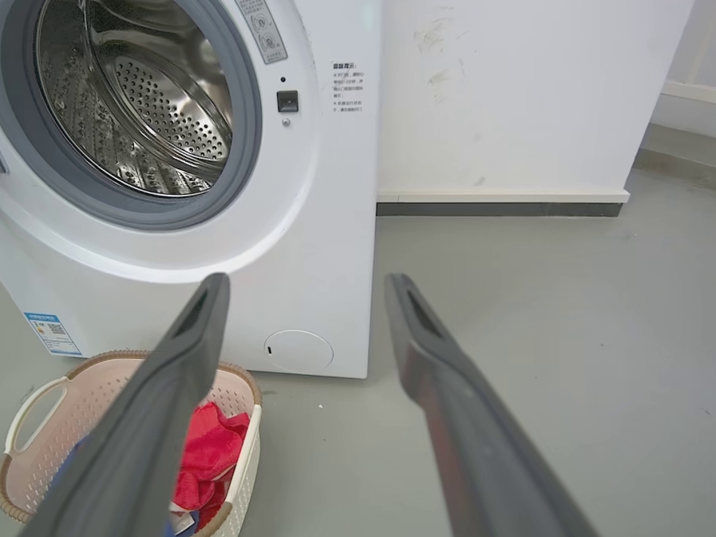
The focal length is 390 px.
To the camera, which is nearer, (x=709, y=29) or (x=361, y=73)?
(x=361, y=73)

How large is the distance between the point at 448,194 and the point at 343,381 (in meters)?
0.63

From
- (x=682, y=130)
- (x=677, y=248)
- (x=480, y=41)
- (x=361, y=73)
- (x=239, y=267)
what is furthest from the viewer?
(x=682, y=130)

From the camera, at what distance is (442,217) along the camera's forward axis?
3.788 feet

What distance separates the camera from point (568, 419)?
0.68m

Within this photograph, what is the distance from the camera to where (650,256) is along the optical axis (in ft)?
3.34

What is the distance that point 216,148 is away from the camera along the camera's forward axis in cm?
82.6

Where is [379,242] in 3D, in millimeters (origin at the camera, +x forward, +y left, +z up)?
(1057, -50, 69)

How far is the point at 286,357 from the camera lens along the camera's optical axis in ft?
2.14

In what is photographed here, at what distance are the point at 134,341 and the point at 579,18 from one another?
109.4cm

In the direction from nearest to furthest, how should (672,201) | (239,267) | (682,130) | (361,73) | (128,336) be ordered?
(361,73) → (239,267) → (128,336) → (672,201) → (682,130)

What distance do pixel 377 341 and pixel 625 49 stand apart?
82.2 cm

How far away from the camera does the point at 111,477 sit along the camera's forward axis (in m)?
0.06

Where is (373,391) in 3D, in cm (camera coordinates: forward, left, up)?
(70.0, -2.4, -21.3)

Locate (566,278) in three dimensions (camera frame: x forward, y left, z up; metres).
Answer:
(0.954, -0.457, -0.021)

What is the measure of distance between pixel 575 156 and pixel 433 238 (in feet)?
1.31

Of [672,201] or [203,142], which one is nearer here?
[203,142]

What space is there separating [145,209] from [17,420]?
0.32 m

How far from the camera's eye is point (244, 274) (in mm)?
542

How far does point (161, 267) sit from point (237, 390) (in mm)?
215

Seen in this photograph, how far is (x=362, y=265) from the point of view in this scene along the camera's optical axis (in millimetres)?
527

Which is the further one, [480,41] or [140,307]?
[480,41]

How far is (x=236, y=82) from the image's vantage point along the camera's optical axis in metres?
0.40
